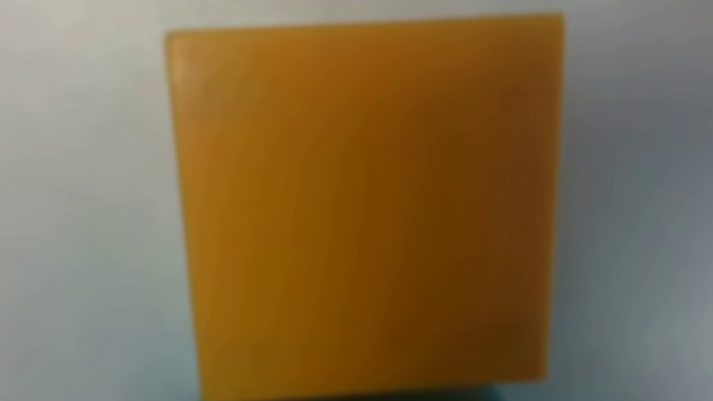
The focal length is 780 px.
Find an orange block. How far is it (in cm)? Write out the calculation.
Location: (368, 165)
Endpoints: (185, 218), (553, 200)
Size in the image = sqrt((553 - 185)**2 + (218 - 200)**2) = 368 px
Real size ~ 4.4 cm
Depth = focal length * real size / size in the image = 780 * 4.4 / 368 = 9.3 cm
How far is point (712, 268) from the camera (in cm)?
14.0
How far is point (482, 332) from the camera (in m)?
0.098
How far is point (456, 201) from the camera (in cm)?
9.4
